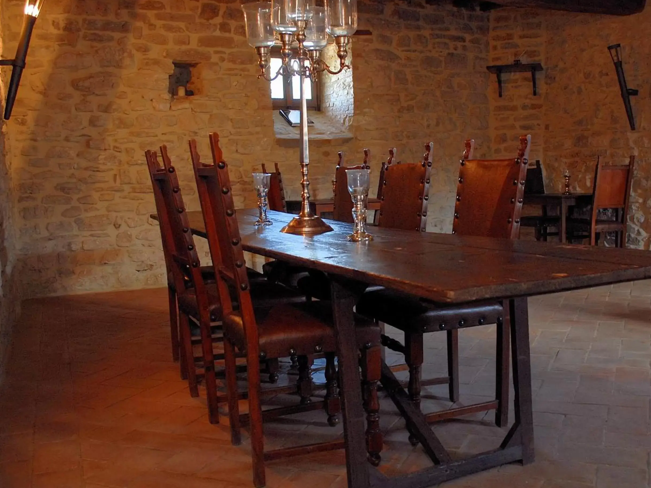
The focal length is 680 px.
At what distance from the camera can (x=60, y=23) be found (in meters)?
5.53

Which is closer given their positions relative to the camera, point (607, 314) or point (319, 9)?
point (319, 9)

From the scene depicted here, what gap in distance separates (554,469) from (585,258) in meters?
0.75

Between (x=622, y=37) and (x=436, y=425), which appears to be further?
(x=622, y=37)

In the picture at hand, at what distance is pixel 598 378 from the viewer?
306 cm

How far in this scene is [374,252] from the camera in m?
2.08

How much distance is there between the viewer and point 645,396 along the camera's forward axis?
2.79m

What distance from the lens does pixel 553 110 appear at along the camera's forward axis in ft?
23.7

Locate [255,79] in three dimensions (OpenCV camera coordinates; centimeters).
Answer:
(-65, -153, 630)

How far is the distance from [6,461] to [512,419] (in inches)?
72.1

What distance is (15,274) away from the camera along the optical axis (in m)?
4.91

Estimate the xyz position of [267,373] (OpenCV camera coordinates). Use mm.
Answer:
(-280, 628, 3300)

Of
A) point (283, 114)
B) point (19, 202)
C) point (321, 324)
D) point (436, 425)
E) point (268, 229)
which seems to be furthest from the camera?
point (283, 114)

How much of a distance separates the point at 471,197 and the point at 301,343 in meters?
1.11

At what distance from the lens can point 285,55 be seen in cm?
275

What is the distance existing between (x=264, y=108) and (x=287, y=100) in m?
0.69

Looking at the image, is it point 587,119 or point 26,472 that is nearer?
point 26,472

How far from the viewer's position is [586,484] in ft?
6.69

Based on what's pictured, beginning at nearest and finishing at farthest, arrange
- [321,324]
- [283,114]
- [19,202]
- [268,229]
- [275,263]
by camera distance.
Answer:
[321,324]
[268,229]
[275,263]
[19,202]
[283,114]

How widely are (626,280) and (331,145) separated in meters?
5.28

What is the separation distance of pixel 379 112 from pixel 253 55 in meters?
1.45

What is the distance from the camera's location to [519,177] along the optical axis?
2519mm

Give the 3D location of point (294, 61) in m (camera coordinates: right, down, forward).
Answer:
(-0.26, -1.54, 5.72)
